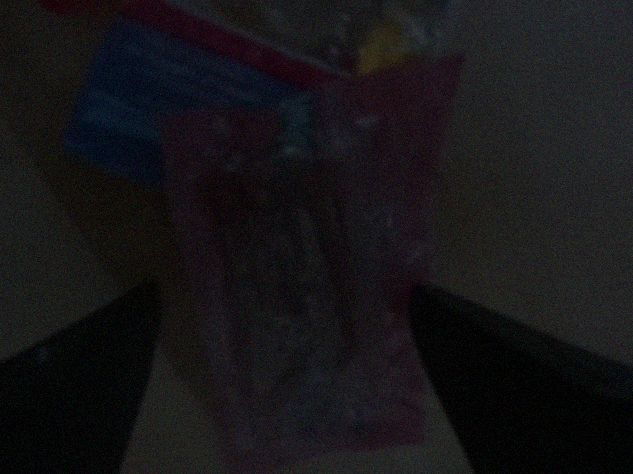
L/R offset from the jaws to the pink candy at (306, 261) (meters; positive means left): -0.001
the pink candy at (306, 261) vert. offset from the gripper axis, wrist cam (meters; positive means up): 0.016
